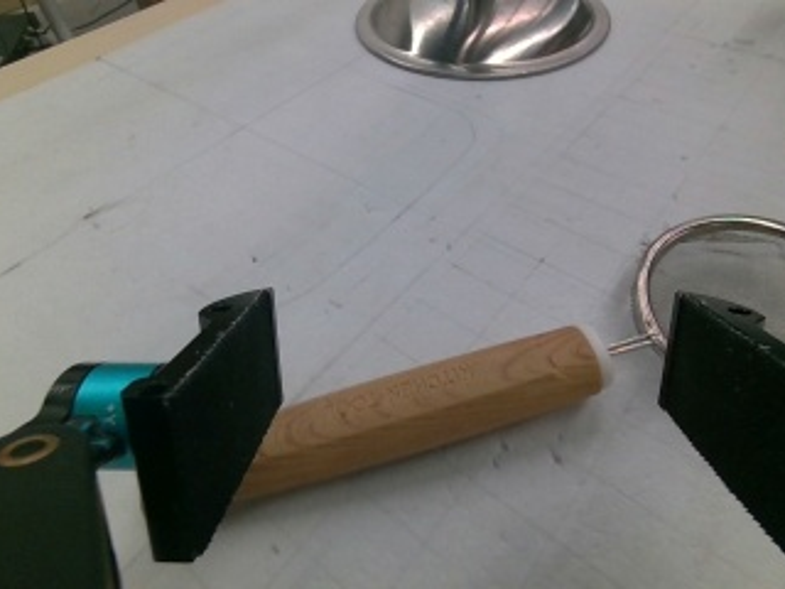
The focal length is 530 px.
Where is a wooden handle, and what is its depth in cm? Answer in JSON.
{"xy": [432, 406], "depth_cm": 13.6}
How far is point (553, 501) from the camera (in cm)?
13.6
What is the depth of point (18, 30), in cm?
167.4
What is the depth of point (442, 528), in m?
0.133
